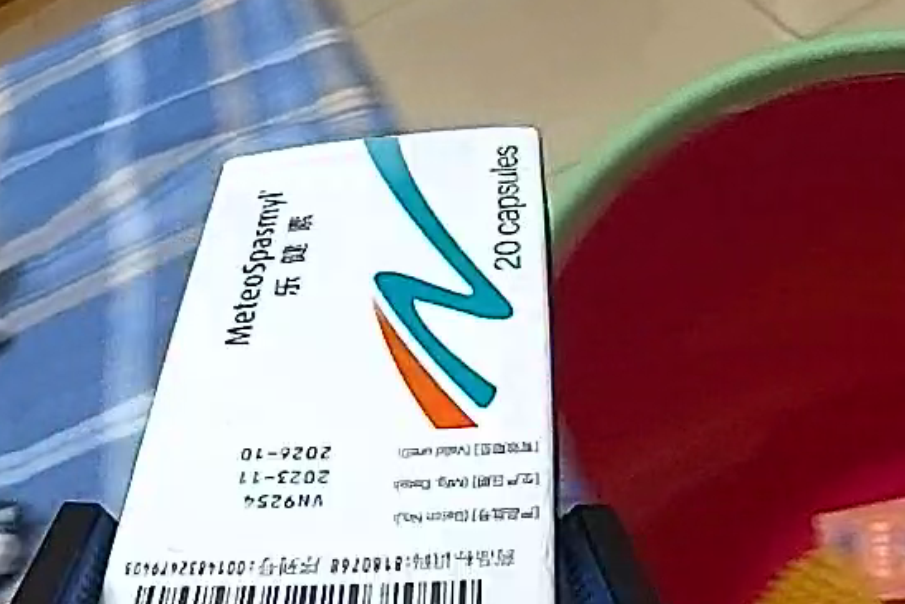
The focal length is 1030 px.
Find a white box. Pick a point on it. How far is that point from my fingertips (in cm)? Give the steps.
Where the fingertips would meet: at (354, 545), depth ≈ 12.9 cm
White box: at (328, 583), depth ≈ 10.1 cm
Ahead = object depth - fingertip depth = 10.1 - 12.9 = -2.8 cm
Right of the fingertips ≈ -0.3 cm
Down from the fingertips ≈ -0.4 cm
Distance = √(ahead² + right² + down²) = √((-2.8)² + (-0.3)² + (-0.4)²) = 2.8 cm
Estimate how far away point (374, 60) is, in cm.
142.0
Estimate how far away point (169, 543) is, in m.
0.107
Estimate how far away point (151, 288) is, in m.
0.323
